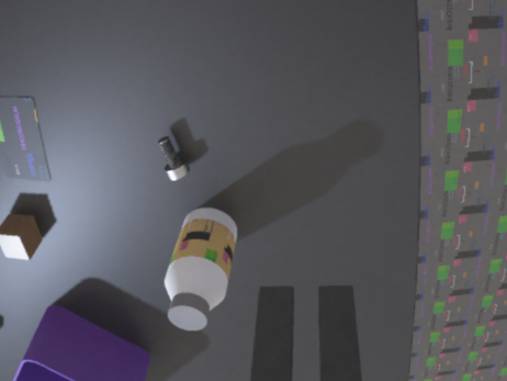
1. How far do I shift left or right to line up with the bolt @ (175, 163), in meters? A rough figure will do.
left: 0.10 meters
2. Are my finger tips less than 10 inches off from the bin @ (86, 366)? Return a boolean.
false
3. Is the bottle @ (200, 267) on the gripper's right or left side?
left
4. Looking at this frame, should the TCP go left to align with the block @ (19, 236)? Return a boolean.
true
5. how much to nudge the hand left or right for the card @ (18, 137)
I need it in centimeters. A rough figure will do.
left: 25 centimeters
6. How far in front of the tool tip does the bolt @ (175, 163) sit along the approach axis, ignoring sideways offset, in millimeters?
200 millimeters
